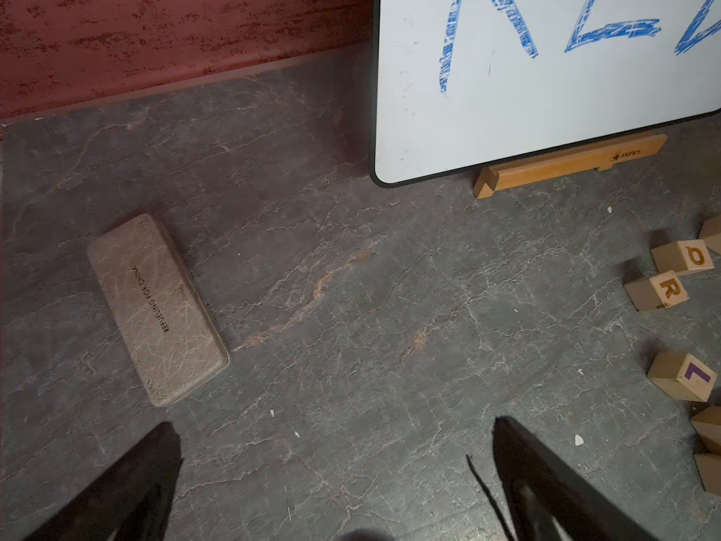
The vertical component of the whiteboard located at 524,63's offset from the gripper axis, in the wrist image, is 10.0 centimetres up.
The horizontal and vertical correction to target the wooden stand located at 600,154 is 26.8 centimetres right and 2.6 centimetres up.
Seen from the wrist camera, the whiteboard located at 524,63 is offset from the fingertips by 15.1 centimetres right.
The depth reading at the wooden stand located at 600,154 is 32.3 centimetres.
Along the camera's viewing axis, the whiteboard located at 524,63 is 25.5 centimetres out.
